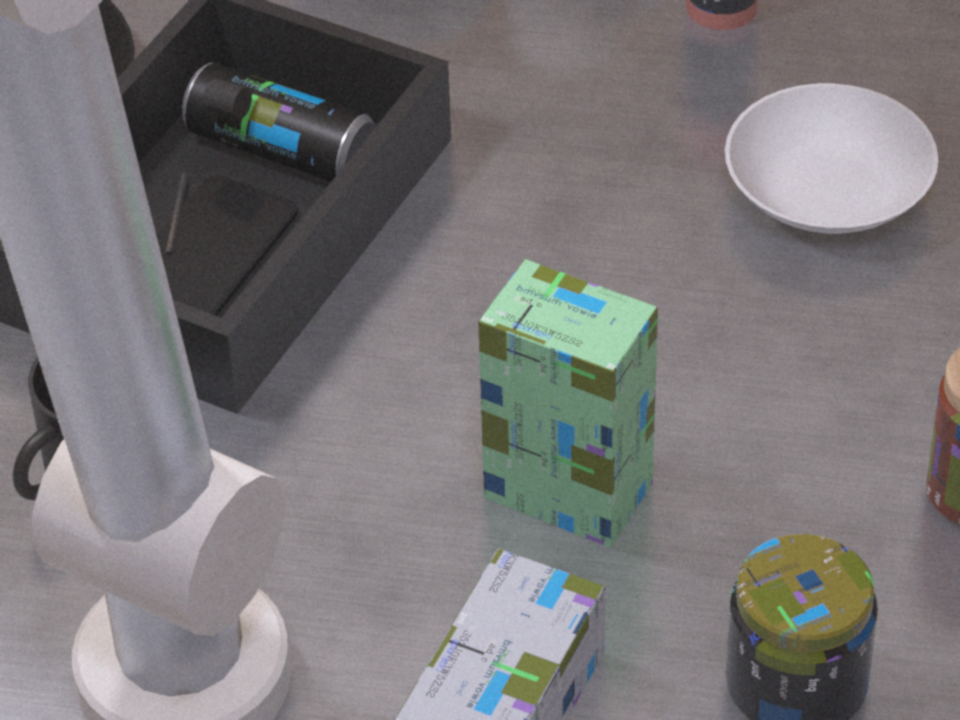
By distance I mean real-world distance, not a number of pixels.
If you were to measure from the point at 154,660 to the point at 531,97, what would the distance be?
61.3cm

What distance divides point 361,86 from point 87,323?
0.666m

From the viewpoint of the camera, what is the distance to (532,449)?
6.006 feet

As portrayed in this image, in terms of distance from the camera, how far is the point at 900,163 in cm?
207.9

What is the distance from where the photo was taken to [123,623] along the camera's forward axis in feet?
5.612

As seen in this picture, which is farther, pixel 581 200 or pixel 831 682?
pixel 581 200

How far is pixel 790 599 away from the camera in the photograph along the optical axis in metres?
1.707

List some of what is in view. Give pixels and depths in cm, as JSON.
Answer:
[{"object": "box", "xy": [568, 401], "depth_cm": 178.1}, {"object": "can", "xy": [279, 124], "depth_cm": 206.8}]

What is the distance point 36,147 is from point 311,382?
60.4cm

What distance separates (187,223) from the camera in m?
2.056

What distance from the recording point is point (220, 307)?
200.3 cm

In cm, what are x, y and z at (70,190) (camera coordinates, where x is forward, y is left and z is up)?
(140.5, 19.6, 8.1)

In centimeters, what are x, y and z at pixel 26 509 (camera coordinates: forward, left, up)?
(189.4, 29.2, -9.6)

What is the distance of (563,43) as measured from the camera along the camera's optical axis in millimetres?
2196

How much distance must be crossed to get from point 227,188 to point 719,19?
0.399m

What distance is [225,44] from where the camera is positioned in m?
2.156

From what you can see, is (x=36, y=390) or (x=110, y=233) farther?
(x=36, y=390)
